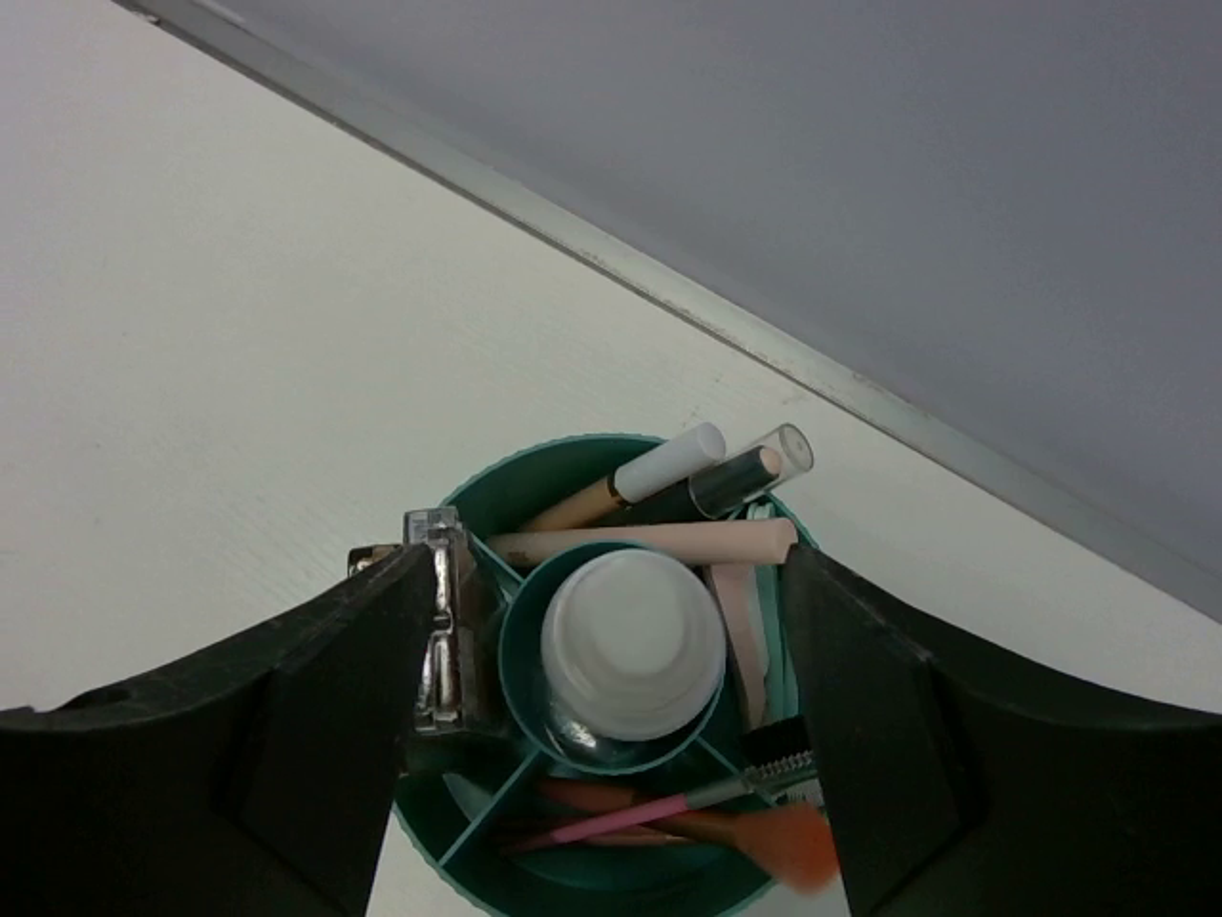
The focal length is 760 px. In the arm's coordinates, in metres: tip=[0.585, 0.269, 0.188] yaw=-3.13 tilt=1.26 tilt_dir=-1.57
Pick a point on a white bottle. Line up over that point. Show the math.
White bottle: at (631, 640)
Where the gripper would land: (603, 613)
Offset right in the picture: about 0.007 m
Offset up in the picture: about -0.007 m
Picture right, in the arm's axes = (cos(yaw), sin(yaw)) = (cos(-3.13), sin(-3.13)) = (-1.000, -0.012)
Picture up, in the arm's axes = (-sin(yaw), cos(yaw)) = (0.012, -1.000)
Move = offset right * picture right + offset up * picture up = 0.007 * (-1.000, -0.012) + (-0.007) * (0.012, -1.000) = (-0.007, 0.007) m
Target = tip + move = (0.585, 0.269) + (-0.007, 0.007) = (0.578, 0.276) m
Length of the move = sqrt((-0.007)^2 + 0.007^2) = 0.010 m
Lined up to begin with (within 0.02 m)? 0.010 < 0.02, so yes
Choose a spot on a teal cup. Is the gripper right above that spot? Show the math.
Teal cup: at (573, 469)
Where the gripper would land: (603, 613)
Offset right in the picture: about -0.010 m
Offset up in the picture: about 0.060 m
Picture right, in the arm's axes = (cos(yaw), sin(yaw)) = (cos(-3.13), sin(-3.13)) = (-1.000, -0.012)
Picture up, in the arm's axes = (-sin(yaw), cos(yaw)) = (0.012, -1.000)
Move = offset right * picture right + offset up * picture up = -0.010 * (-1.000, -0.012) + 0.060 * (0.012, -1.000) = (0.011, -0.060) m
Target = tip + move = (0.585, 0.269) + (0.011, -0.060) = (0.596, 0.209) m
Length of the move = sqrt(0.011^2 + (-0.060)^2) = 0.061 m
Lined up (within 0.02 m)? 0.061 >= 0.02, so no
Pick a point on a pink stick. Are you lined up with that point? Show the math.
Pink stick: at (611, 822)
Where the gripper would land: (603, 613)
Offset right in the picture: about 0.002 m
Offset up in the picture: about -0.052 m
Picture right, in the arm's axes = (cos(yaw), sin(yaw)) = (cos(-3.13), sin(-3.13)) = (-1.000, -0.012)
Picture up, in the arm's axes = (-sin(yaw), cos(yaw)) = (0.012, -1.000)
Move = offset right * picture right + offset up * picture up = 0.002 * (-1.000, -0.012) + (-0.052) * (0.012, -1.000) = (-0.003, 0.052) m
Target = tip + move = (0.585, 0.269) + (-0.003, 0.052) = (0.582, 0.321) m
Length of the move = sqrt((-0.003)^2 + 0.052^2) = 0.052 m
Lined up (within 0.02 m)? 0.052 >= 0.02, so no
